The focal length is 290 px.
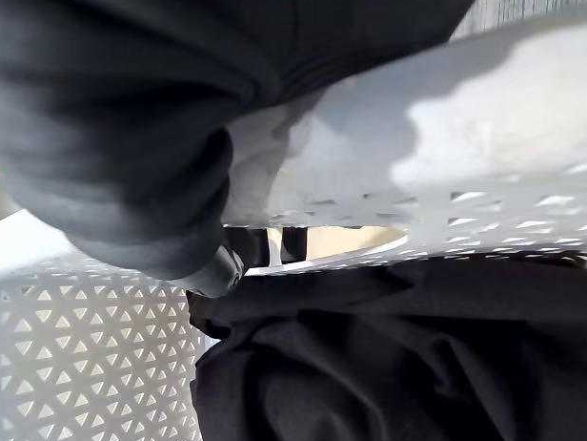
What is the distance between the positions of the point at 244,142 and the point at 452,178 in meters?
0.051

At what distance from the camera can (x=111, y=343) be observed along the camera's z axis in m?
0.203

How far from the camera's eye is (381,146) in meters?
0.068

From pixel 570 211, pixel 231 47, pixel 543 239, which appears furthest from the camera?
pixel 543 239

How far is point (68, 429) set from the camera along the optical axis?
17.3 cm

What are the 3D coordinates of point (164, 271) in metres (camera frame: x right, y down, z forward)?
(-0.034, 0.014, 0.076)

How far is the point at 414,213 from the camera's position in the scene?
9.5 cm

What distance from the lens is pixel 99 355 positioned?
19.5 cm

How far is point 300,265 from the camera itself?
0.145 metres

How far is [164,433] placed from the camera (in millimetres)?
226

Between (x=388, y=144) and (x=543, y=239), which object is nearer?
(x=388, y=144)

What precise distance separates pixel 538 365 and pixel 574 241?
0.205ft

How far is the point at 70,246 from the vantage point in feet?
0.350

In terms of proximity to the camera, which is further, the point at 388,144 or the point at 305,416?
the point at 305,416

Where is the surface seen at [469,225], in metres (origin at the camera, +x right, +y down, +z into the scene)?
(0.065, 0.002, 0.108)

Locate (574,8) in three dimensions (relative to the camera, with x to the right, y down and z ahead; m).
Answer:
(0.042, -0.032, 0.044)

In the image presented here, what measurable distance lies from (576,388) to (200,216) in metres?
0.189

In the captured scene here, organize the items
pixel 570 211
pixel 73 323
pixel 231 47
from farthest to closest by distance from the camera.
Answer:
1. pixel 73 323
2. pixel 570 211
3. pixel 231 47

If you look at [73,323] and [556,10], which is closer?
[556,10]

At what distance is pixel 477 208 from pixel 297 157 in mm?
60

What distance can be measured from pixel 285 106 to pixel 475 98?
0.036m

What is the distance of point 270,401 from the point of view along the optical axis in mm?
153

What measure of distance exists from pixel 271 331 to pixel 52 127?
0.497ft
